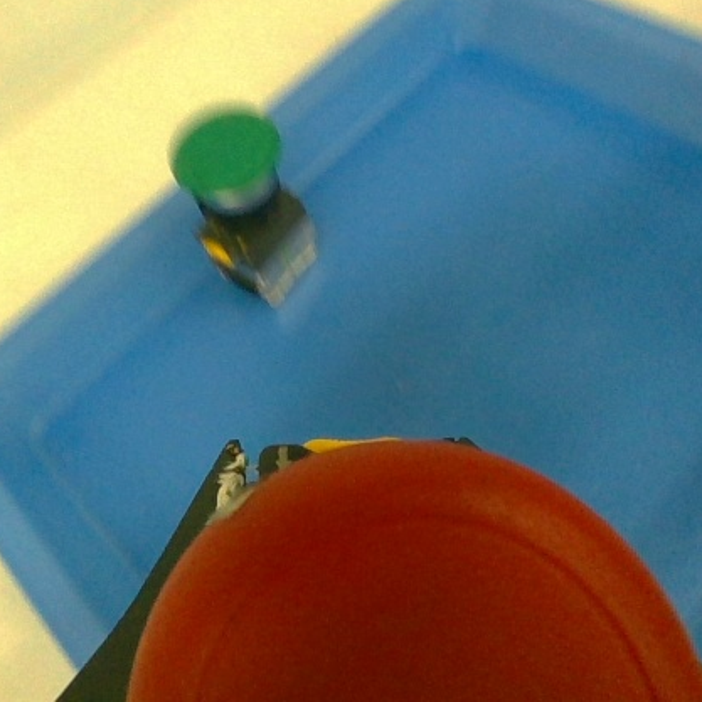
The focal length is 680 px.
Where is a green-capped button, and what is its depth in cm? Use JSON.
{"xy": [226, 159], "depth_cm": 22.1}
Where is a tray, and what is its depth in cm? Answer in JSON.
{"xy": [554, 189], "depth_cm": 28.1}
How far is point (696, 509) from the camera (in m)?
0.215
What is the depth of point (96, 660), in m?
0.062
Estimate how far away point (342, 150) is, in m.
0.308
